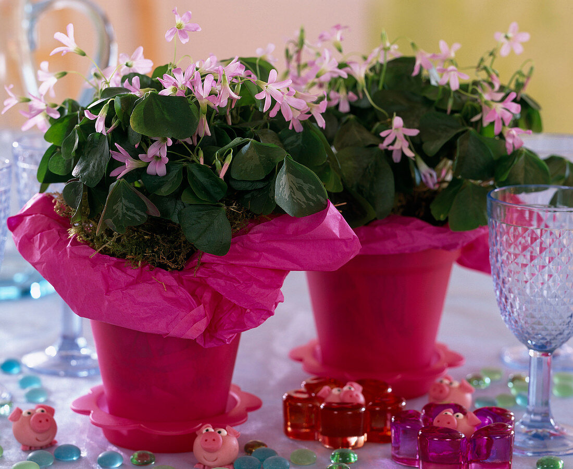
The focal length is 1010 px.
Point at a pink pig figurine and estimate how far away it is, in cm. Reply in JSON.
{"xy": [458, 421], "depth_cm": 64.0}
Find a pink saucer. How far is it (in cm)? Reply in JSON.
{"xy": [159, 430], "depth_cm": 63.9}
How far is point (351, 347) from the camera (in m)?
0.74
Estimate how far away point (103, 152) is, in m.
0.60
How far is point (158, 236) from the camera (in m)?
0.61
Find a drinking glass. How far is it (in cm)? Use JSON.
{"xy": [70, 332], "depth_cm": 80.2}
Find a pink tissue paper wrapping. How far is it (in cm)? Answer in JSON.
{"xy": [188, 289], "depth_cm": 61.4}
